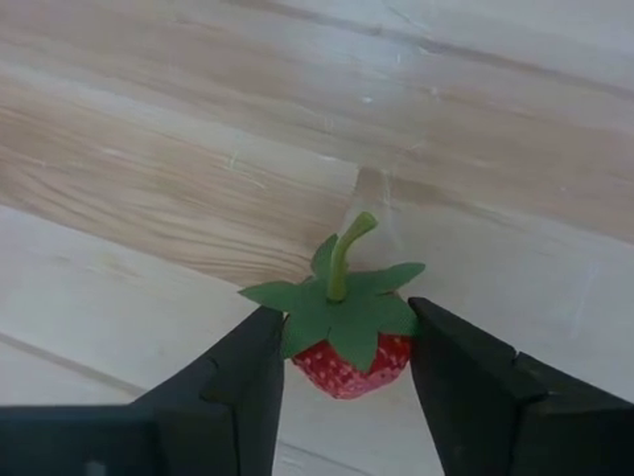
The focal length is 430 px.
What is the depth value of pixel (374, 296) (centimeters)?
Its depth is about 9.9 cm.
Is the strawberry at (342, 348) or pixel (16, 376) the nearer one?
The strawberry at (342, 348) is closest.
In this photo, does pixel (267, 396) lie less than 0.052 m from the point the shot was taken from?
No
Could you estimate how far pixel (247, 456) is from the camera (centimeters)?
Roughly 6.6 cm.
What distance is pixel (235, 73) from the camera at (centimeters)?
The depth is 11.9 cm.
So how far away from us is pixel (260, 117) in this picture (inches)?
Pixel (260, 117) sits about 4.7 in away.
